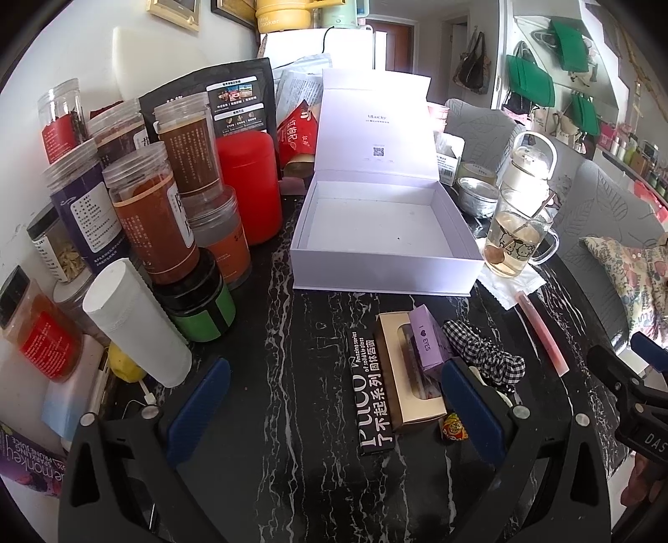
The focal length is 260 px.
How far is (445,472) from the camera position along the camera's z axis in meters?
0.16

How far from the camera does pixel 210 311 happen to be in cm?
22.7

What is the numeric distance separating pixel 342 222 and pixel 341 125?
205 mm

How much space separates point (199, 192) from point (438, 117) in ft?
1.83

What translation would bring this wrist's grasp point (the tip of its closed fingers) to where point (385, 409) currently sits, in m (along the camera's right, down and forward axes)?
(0.044, 0.069, 0.058)

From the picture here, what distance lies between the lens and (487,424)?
0.209 feet

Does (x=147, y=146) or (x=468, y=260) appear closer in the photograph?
(x=147, y=146)

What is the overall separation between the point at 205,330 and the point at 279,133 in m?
0.43

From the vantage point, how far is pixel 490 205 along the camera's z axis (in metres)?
0.39

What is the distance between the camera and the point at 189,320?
0.718 feet

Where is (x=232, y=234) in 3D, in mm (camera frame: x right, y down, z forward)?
(-111, -54, 265)

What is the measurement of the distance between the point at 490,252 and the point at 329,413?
0.30 m

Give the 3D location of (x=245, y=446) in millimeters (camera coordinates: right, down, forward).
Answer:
(-76, 142, 180)

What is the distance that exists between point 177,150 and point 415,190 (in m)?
0.38

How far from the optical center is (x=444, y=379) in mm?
106

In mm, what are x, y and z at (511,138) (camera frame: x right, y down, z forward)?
(486, -391, 488)

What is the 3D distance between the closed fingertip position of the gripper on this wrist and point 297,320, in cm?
15.1

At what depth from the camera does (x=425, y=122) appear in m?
0.42

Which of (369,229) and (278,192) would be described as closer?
(278,192)

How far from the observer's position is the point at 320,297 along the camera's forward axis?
0.30 meters

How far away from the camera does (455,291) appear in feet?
0.96

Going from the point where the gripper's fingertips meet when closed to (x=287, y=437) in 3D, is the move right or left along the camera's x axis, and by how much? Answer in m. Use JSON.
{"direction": "left", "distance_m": 0.038}

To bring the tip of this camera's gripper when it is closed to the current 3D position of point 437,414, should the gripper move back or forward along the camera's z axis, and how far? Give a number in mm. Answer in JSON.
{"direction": "forward", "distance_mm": 29}

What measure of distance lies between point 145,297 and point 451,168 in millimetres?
601

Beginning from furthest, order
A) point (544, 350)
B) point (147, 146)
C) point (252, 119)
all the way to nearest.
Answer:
point (252, 119) → point (544, 350) → point (147, 146)

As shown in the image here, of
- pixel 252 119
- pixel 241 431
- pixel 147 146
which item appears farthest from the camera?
pixel 252 119

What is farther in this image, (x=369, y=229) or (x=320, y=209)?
(x=320, y=209)
